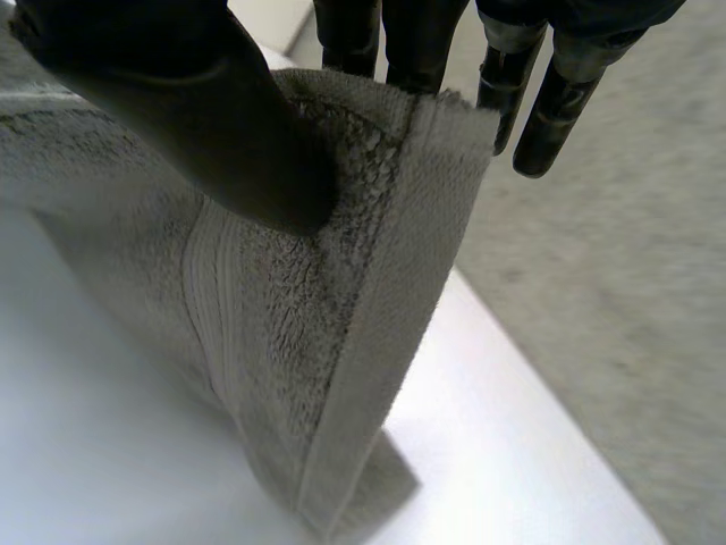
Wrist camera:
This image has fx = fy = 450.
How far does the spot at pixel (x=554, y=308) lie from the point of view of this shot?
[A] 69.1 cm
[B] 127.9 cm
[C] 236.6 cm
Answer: A
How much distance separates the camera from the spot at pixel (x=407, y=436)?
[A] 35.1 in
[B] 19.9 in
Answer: B
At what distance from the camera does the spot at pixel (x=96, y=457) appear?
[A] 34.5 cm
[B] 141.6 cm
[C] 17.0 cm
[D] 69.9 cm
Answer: A
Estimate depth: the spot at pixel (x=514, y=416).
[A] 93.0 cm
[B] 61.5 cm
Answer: B
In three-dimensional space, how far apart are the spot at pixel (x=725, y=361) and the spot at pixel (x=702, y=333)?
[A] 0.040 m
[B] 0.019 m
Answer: A
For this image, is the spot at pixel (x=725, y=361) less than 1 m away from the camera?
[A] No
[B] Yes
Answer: B
